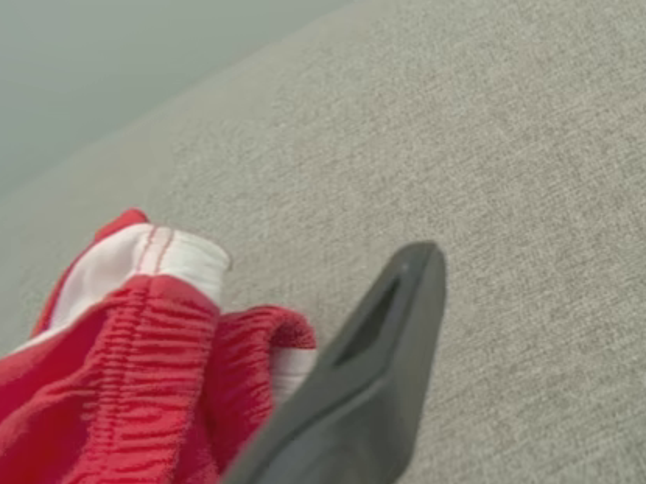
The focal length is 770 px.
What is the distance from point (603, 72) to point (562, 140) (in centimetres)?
3.1

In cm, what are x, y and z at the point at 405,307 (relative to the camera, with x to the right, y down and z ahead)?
(1.0, 0.8, 9.6)

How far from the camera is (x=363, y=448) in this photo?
3.34 inches

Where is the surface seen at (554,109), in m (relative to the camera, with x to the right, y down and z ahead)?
(0.069, -0.040, 0.226)

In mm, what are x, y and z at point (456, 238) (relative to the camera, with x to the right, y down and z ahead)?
(36, -1, 215)

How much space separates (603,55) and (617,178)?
0.059 m

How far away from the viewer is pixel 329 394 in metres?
0.086

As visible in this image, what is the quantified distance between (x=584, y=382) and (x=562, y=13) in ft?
0.508

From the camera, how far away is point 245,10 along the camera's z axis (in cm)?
73.8

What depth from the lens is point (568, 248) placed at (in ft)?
0.615

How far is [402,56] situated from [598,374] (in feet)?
0.613

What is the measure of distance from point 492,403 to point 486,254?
0.045 meters

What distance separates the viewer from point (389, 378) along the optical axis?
3.43 inches

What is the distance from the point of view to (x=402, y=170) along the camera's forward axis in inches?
9.98

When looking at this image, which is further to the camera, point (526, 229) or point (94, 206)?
point (94, 206)

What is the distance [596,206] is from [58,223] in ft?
0.918

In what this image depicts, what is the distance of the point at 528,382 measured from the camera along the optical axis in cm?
17.1

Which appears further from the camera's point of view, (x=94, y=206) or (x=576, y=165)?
(x=94, y=206)

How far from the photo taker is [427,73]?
11.33 inches

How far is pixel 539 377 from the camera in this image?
0.170 metres
